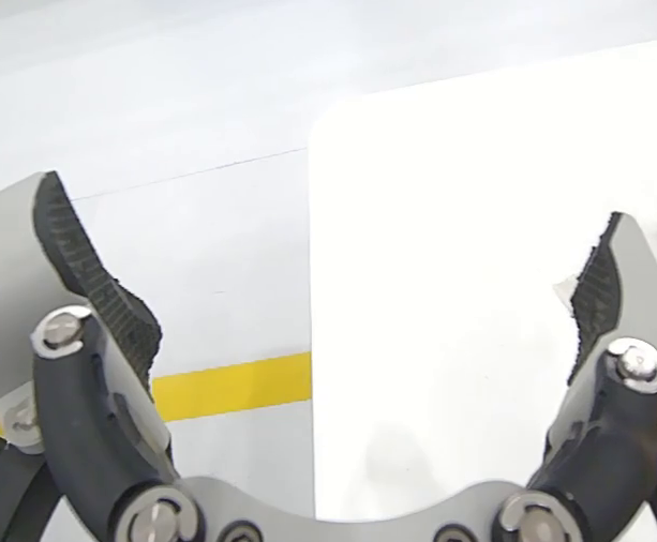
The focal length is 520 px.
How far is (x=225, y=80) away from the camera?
1649mm

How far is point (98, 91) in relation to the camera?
1787mm

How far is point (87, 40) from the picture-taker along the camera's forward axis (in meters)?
1.999

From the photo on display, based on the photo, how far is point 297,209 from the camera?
51.32 inches

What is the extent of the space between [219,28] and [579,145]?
68.73 inches

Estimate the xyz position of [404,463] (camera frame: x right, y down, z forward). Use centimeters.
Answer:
(4.5, 11.1, 31.7)

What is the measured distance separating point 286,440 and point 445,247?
0.768 meters

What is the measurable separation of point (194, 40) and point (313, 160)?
1.635 metres

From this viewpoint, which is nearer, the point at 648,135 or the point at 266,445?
the point at 648,135

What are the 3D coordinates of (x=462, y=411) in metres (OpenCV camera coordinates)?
(0.081, 0.085, 0.323)

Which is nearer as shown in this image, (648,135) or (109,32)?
(648,135)

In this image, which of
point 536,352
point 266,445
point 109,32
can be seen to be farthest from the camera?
point 109,32

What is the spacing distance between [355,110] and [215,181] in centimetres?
100.0

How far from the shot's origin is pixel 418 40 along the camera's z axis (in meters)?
1.519

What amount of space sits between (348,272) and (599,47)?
4.433 ft

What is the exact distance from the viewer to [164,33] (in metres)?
1.893

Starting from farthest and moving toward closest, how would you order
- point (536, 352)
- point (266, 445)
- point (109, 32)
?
point (109, 32) > point (266, 445) > point (536, 352)

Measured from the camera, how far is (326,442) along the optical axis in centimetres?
33.3

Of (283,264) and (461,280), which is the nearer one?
(461,280)

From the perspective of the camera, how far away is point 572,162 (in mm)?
395

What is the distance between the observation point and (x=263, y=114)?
1.517 meters

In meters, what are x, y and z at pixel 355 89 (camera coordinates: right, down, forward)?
(0.080, -0.538, 1.474)

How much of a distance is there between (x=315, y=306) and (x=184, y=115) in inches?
55.23
